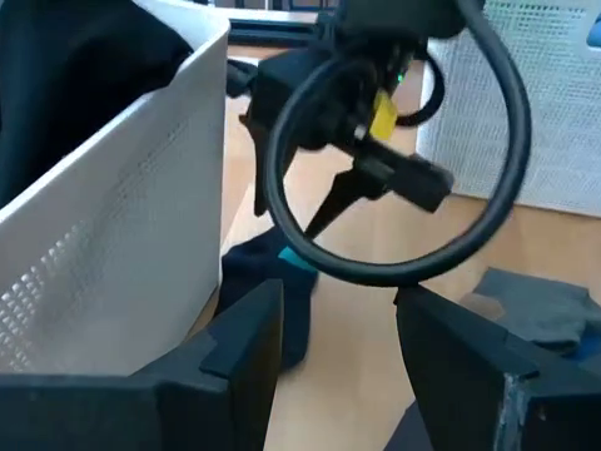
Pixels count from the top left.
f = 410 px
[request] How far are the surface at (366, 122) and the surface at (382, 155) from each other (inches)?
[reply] 0.9 inches.
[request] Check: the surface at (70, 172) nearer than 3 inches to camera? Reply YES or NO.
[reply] NO.
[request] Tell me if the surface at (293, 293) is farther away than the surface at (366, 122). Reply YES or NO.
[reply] YES.
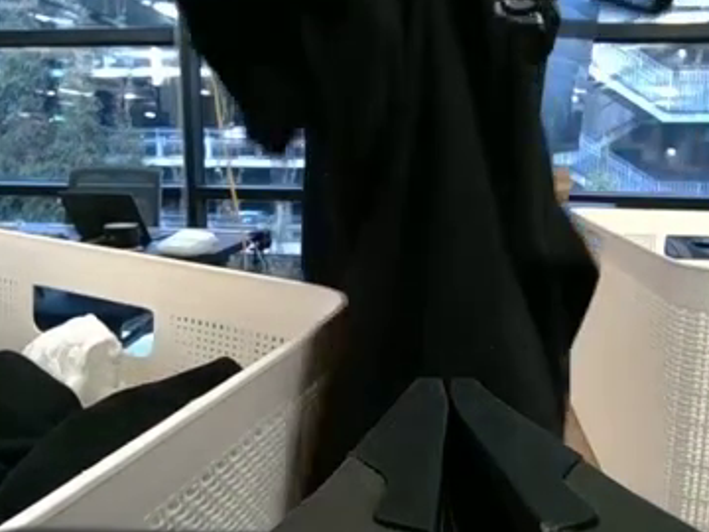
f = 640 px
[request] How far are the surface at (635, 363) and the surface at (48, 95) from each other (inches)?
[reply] 141.0 inches.
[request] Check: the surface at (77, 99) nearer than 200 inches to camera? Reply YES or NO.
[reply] YES.
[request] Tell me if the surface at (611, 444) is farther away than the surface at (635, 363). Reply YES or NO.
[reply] YES.
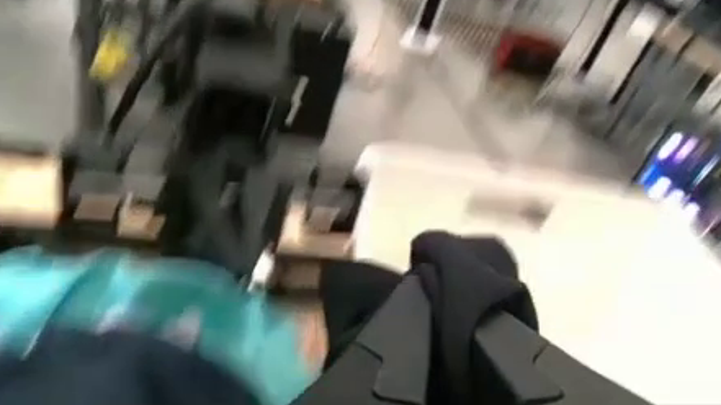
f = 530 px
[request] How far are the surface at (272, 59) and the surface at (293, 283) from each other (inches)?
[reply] 12.1 inches.
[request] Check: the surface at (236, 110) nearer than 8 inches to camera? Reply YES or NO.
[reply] NO.
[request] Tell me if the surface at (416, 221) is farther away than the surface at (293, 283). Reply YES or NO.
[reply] NO.
